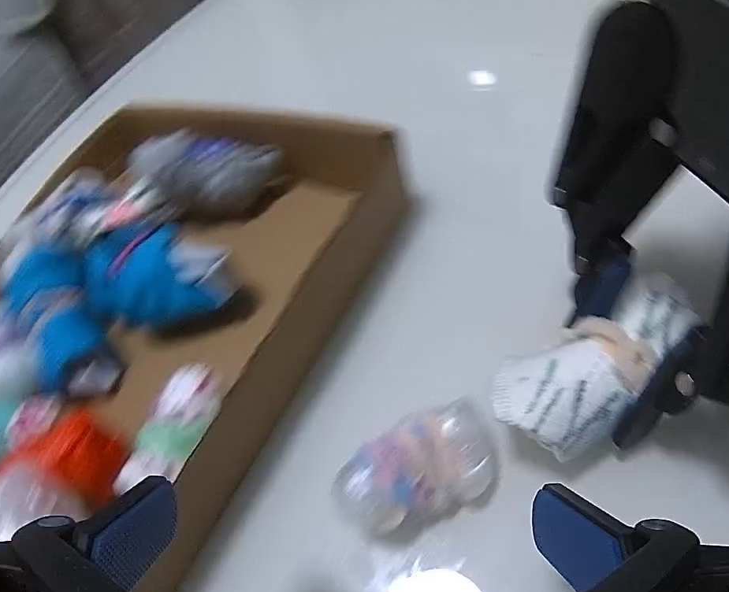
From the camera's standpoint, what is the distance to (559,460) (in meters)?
0.196

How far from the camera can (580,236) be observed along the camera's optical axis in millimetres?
201

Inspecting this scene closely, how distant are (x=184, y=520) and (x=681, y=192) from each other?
28.5cm

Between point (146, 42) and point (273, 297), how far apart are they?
143.2 cm

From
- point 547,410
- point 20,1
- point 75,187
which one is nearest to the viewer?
point 547,410

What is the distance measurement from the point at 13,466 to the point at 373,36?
1.286ft

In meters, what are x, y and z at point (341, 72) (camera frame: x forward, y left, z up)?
(0.412, 0.017, 0.166)

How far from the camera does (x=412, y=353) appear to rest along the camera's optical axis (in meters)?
0.258

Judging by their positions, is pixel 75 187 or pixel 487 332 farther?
pixel 75 187

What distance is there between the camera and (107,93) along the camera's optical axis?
0.519 m

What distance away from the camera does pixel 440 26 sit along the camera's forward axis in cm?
42.3

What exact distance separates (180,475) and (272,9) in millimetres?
477

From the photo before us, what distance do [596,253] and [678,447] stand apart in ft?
0.276

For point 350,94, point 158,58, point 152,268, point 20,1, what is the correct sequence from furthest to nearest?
point 20,1
point 158,58
point 350,94
point 152,268

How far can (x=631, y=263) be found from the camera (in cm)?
19.5

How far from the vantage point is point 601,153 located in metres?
0.184

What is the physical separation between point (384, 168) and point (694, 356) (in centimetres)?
16.4

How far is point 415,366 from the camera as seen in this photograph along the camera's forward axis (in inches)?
9.99

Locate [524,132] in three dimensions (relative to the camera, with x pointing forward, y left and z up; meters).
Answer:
(0.325, -0.093, 0.097)

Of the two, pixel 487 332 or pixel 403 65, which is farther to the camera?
pixel 403 65

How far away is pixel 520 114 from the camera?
0.337m

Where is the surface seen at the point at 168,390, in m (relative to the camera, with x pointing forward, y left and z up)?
(0.248, 0.088, -0.041)

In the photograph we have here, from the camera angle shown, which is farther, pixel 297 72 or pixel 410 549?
pixel 297 72
